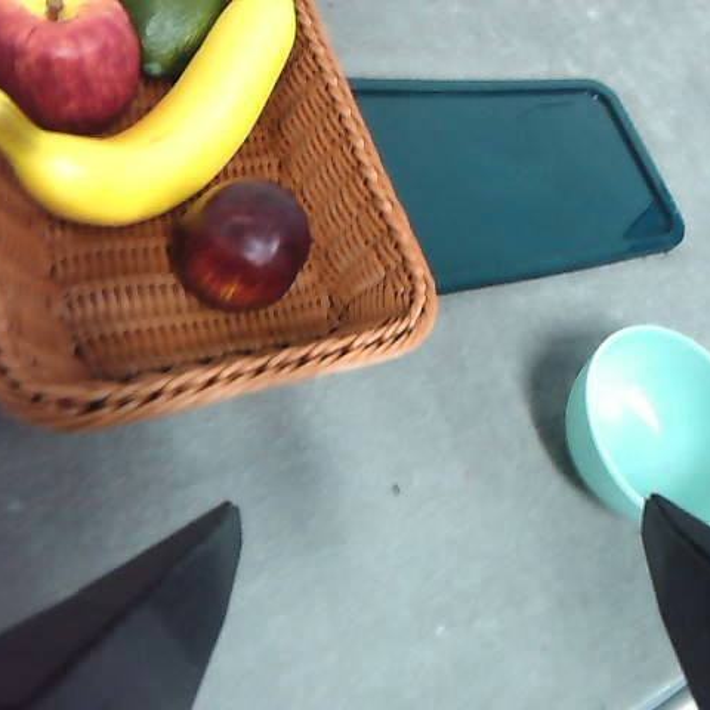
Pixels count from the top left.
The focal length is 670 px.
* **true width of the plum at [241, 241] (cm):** 7
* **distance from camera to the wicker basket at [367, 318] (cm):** 35
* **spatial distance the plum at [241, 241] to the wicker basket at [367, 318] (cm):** 8
